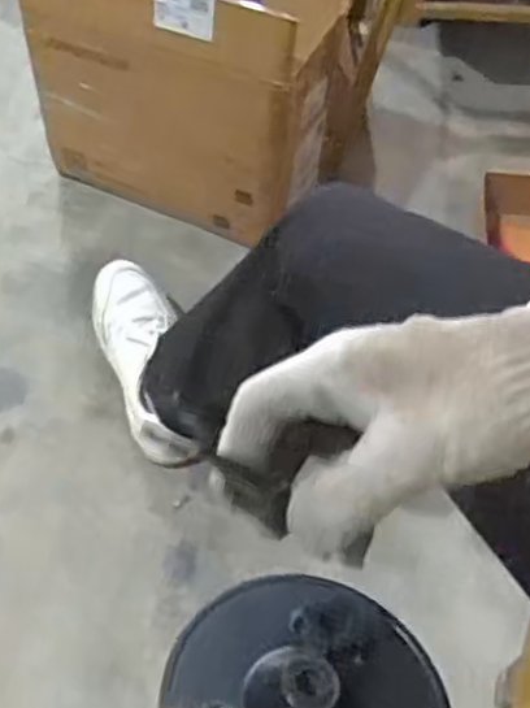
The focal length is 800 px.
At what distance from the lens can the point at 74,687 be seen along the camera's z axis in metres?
0.841

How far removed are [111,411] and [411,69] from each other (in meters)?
0.818

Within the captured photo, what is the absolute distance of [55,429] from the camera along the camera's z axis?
0.983 meters

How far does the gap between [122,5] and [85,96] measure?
190 millimetres

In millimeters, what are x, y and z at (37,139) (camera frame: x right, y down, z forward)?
(-393, -371, 1297)

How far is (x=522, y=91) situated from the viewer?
54.51 inches

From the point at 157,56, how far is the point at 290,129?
0.662ft

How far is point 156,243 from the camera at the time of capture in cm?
120.4

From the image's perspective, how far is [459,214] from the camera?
1.255m

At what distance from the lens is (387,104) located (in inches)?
55.33

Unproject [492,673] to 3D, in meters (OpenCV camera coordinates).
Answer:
(0.220, 0.310, 0.875)

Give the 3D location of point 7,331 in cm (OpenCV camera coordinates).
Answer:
(-36.3, -3.4, 108.3)

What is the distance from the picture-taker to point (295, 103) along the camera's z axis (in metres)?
0.988

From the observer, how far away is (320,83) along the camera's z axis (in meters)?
0.960

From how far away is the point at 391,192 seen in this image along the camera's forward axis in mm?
1322

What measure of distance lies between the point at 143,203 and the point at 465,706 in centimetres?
77.4

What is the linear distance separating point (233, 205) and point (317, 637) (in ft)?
2.737
